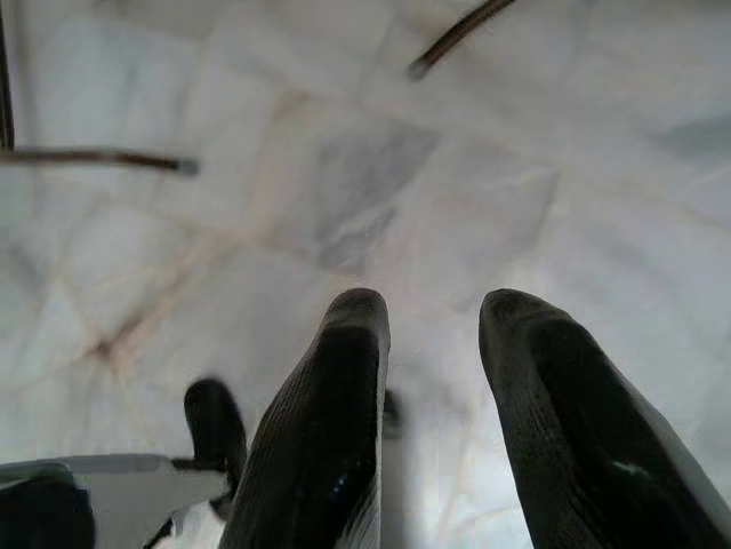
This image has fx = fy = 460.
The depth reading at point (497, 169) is 68 centimeters.
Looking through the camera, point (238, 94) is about 80 centimeters away.
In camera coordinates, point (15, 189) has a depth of 81 centimeters.
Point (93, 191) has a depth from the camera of 79 centimeters.
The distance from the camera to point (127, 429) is 68 centimeters.
